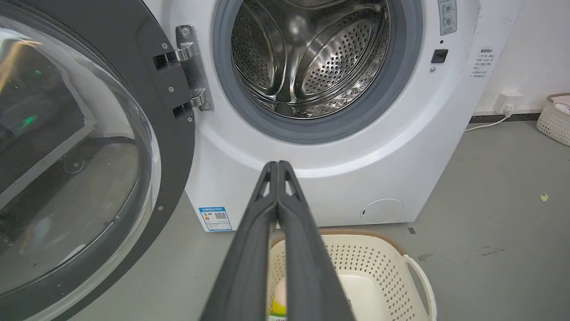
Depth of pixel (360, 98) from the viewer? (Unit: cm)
45.2 centimetres.
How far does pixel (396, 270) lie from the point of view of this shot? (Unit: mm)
449 millimetres.
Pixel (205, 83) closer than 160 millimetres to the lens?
No.
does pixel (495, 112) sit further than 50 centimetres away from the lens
Yes.
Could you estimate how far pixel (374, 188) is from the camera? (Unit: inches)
20.6 inches.
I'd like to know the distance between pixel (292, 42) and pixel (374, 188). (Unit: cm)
50.0 centimetres.
